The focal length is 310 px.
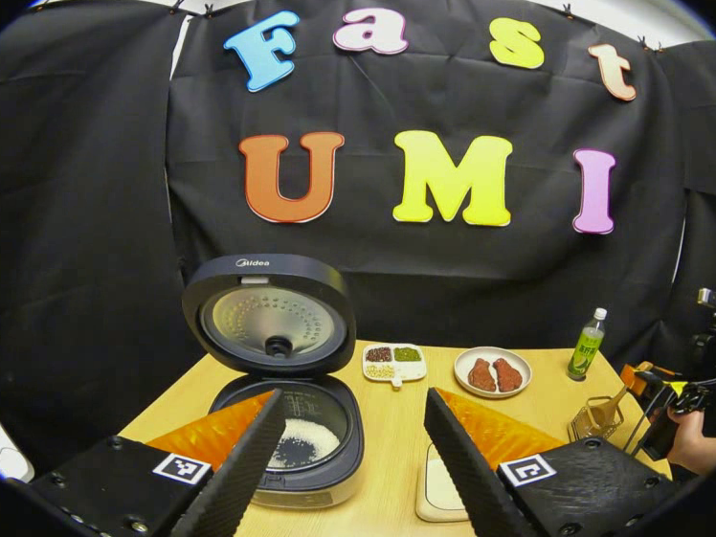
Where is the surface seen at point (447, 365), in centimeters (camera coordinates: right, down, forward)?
(21.6, 26.8, 68.6)

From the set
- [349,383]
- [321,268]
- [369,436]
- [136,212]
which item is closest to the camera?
[321,268]

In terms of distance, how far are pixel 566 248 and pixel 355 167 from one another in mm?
674

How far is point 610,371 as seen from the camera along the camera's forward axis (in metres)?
0.553

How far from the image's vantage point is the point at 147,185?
2.465 feet

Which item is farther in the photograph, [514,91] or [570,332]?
[570,332]

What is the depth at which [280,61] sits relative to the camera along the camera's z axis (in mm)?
722

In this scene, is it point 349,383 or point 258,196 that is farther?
point 258,196

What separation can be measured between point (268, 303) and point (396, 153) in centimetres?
62.4

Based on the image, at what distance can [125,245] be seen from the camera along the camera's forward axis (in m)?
0.714

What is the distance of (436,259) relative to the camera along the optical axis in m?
0.840

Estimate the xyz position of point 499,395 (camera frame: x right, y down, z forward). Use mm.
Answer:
(290, 301, 533)

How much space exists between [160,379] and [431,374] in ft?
2.910

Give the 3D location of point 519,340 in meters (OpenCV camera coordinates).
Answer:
(0.517, 0.265, 0.861)

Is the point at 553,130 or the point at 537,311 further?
the point at 537,311

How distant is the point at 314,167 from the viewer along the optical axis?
0.814 m

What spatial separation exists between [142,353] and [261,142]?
2.782 ft

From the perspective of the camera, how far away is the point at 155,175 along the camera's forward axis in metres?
0.769

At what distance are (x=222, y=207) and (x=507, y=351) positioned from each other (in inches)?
37.15

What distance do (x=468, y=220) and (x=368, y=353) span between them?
0.489m

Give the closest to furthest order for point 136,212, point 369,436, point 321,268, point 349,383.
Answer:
1. point 321,268
2. point 369,436
3. point 349,383
4. point 136,212

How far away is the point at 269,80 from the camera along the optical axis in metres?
0.750

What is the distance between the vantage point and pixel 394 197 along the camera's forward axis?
0.814m
